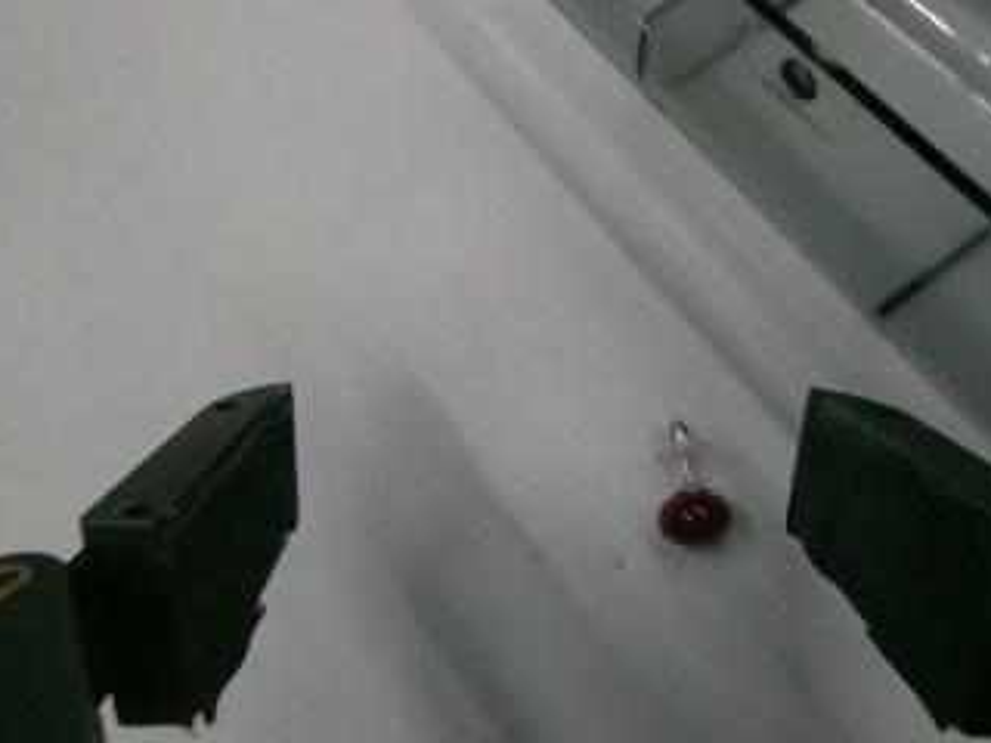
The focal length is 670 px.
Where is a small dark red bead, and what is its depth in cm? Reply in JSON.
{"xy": [692, 515], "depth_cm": 10.7}
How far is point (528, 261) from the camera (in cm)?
12.9
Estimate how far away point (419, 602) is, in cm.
11.6
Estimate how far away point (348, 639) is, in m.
0.12
